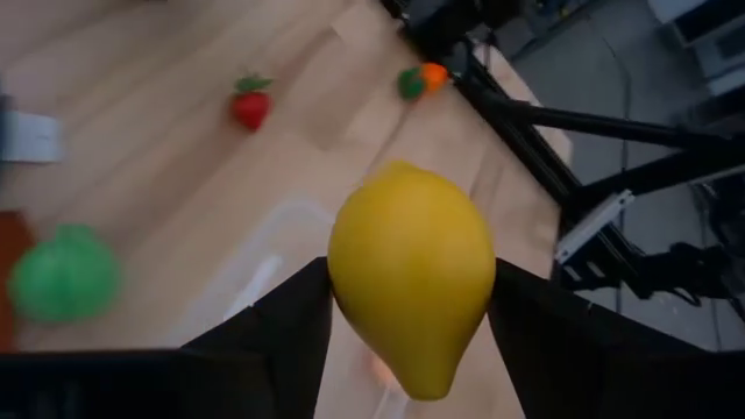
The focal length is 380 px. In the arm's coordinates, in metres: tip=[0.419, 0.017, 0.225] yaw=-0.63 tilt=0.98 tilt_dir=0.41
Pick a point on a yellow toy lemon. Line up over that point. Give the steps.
Yellow toy lemon: at (409, 274)
Spot straight below the gripper: (409, 278)
Error right in the image ≈ -0.017 m
Error up in the image ≈ -0.006 m
Image right, in the arm's axes = (cos(yaw), sin(yaw)) = (cos(-0.63), sin(-0.63)) = (0.808, -0.589)
Image up, in the arm's axes = (-sin(yaw), cos(yaw)) = (0.589, 0.808)
Move = error right * image right + error up * image up = -0.017 * (0.808, -0.589) + (-0.006) * (0.589, 0.808) = (-0.017, 0.005) m
Goal = tip + move = (0.419, 0.017) + (-0.017, 0.005) = (0.402, 0.022) m
Distance to move = sqrt((-0.017)^2 + 0.005^2) = 0.018 m
Lined up to begin with (within 0.02 m)? 0.018 < 0.02, so yes
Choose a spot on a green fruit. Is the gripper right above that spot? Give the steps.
Green fruit: at (64, 274)
Spot straight below the gripper: (409, 278)
Error right in the image ≈ -0.090 m
Error up in the image ≈ 0.031 m
Image right, in the arm's axes = (cos(yaw), sin(yaw)) = (cos(-0.63), sin(-0.63)) = (0.808, -0.589)
Image up, in the arm's axes = (-sin(yaw), cos(yaw)) = (0.589, 0.808)
Move = error right * image right + error up * image up = -0.090 * (0.808, -0.589) + 0.031 * (0.589, 0.808) = (-0.054, 0.078) m
Goal = tip + move = (0.419, 0.017) + (-0.054, 0.078) = (0.365, 0.095) m
Distance to move = sqrt((-0.054)^2 + 0.078^2) = 0.095 m
Lined up (within 0.02 m)? 0.095 >= 0.02, so no
